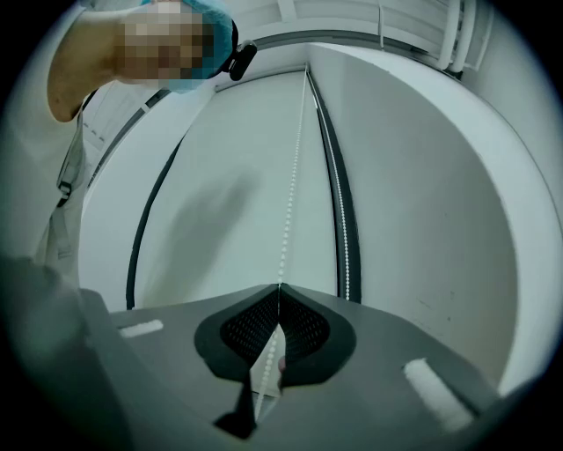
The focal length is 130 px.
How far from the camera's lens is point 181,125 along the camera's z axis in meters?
0.543

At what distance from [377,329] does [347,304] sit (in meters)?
0.028

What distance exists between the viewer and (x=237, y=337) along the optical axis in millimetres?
59

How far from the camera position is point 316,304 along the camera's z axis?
74 millimetres

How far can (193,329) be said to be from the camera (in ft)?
0.141

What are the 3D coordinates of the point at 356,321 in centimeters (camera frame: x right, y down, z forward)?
(3.8, 5.1, 5.4)

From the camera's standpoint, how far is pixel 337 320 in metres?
0.057

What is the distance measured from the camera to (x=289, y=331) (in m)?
0.087

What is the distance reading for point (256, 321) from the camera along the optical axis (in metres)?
0.075

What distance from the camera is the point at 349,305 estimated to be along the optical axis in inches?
2.77

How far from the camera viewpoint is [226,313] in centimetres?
6.1

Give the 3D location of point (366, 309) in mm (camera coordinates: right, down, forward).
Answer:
(50, 52, 63)

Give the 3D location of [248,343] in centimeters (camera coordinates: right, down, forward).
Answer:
(-2.2, 7.9, 6.7)
